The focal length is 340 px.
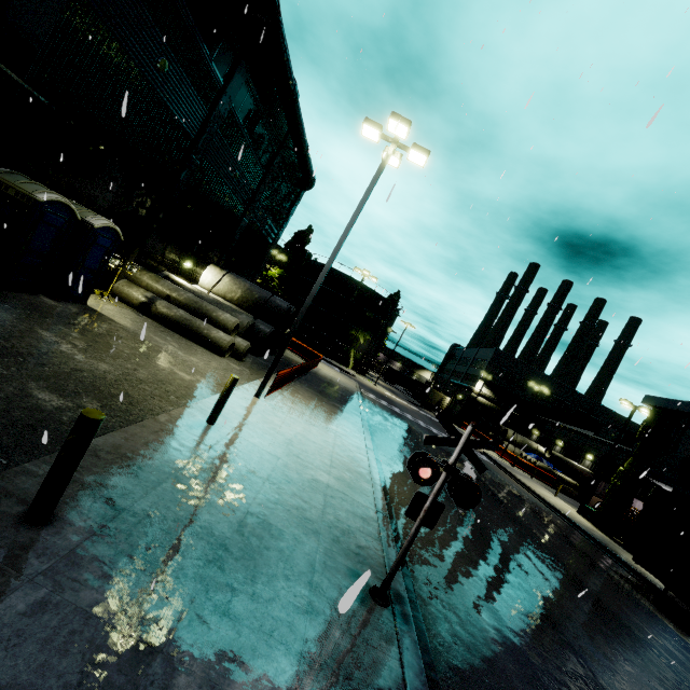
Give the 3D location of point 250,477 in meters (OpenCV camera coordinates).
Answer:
(-1.75, 2.46, 6.41)

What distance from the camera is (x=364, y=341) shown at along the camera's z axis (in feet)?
174

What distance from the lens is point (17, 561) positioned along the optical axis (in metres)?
2.99

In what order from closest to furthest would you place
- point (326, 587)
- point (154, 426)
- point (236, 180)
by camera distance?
point (326, 587) → point (154, 426) → point (236, 180)

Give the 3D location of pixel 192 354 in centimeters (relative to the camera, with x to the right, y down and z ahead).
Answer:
(-588, 35, 1330)

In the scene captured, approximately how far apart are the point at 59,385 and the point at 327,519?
18.0 ft

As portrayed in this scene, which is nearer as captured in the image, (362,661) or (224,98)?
(362,661)

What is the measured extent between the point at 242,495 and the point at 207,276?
18198mm

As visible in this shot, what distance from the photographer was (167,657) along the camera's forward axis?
9.48 feet

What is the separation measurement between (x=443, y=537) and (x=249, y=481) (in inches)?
233

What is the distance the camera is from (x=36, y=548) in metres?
3.18

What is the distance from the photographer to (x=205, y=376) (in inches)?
448

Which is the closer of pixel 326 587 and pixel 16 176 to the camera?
pixel 326 587

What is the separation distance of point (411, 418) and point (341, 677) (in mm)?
30669

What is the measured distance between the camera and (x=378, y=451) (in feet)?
47.6

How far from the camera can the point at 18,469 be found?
12.8ft

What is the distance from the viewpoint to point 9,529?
3.21 m

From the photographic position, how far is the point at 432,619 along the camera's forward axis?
223 inches

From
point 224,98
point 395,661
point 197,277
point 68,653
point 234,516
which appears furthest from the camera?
point 197,277

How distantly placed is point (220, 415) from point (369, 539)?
448cm

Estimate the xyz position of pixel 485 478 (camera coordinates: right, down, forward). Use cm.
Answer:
(914, 865, 2242)

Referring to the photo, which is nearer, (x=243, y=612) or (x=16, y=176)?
(x=243, y=612)

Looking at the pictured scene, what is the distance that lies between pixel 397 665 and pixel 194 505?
10.6 feet
